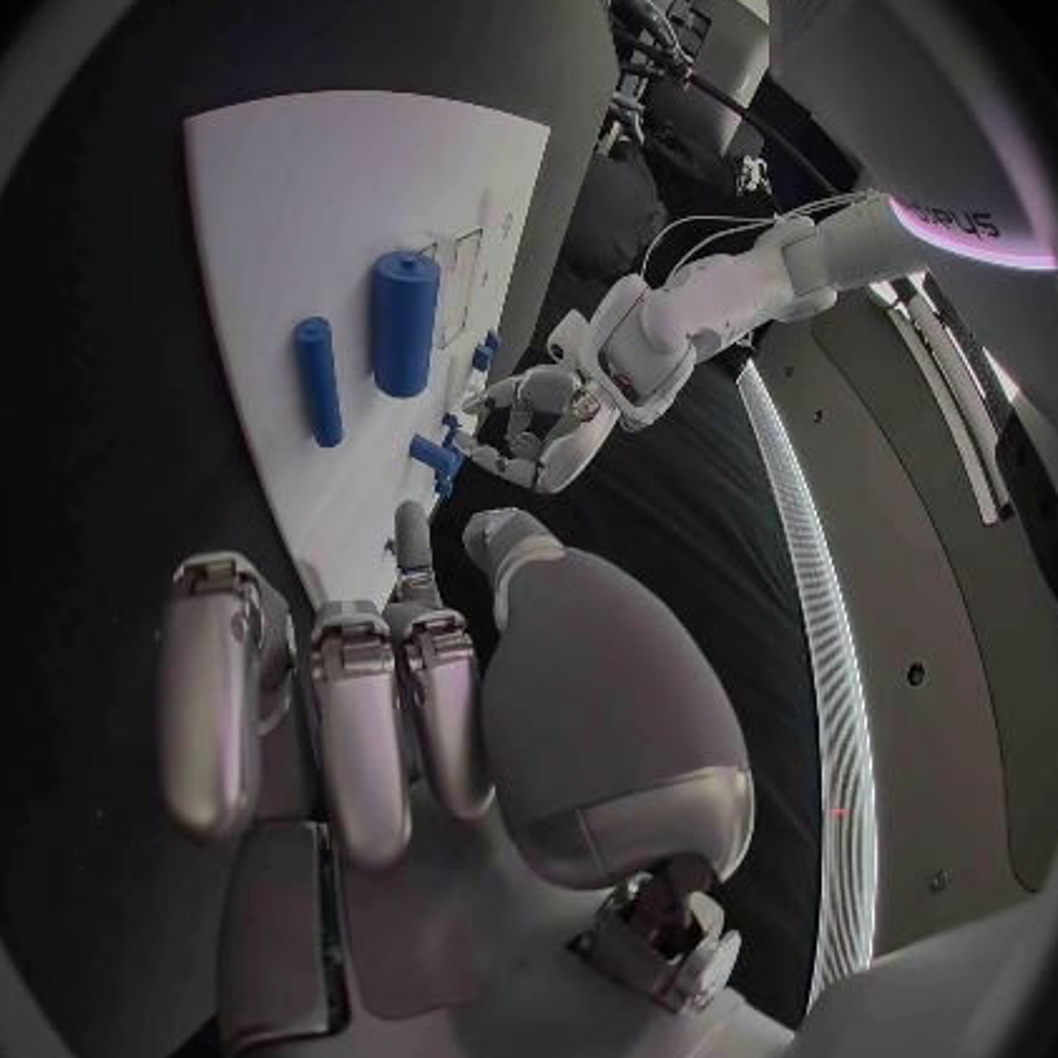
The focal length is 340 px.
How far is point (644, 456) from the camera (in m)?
1.39
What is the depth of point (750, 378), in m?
2.40
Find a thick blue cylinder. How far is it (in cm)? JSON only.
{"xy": [405, 285], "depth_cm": 13.1}
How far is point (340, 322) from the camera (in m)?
0.13
